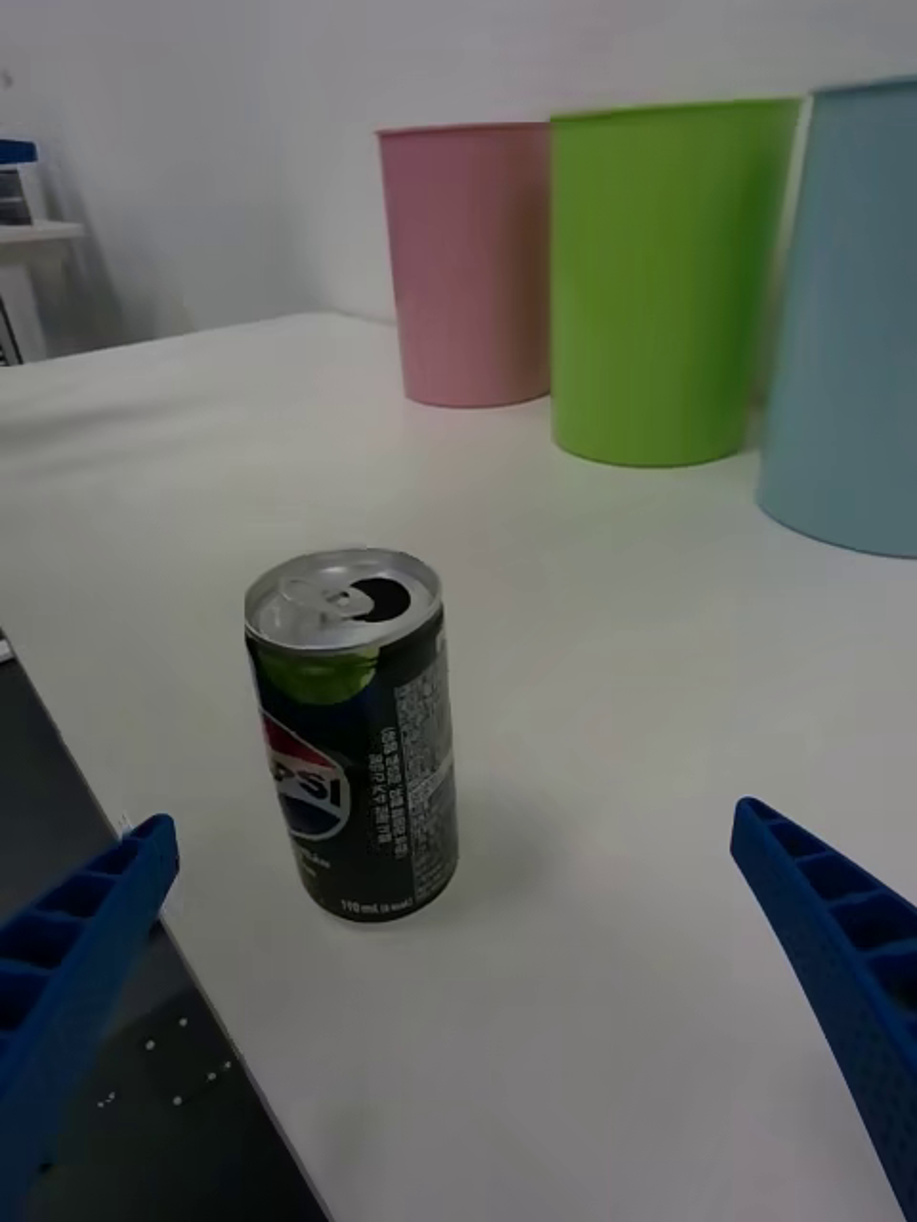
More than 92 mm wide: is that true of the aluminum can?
nope
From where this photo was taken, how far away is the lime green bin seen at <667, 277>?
481 mm
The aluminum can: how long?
111 mm
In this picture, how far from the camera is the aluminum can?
188 mm
